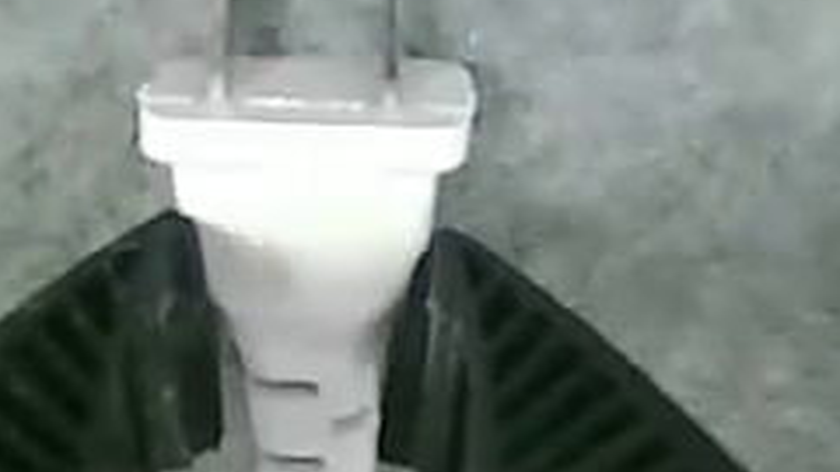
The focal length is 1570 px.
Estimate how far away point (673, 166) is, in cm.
13.4
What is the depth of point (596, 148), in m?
0.132
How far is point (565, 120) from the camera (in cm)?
13.1
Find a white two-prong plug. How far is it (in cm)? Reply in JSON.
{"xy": [302, 208], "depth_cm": 11.6}
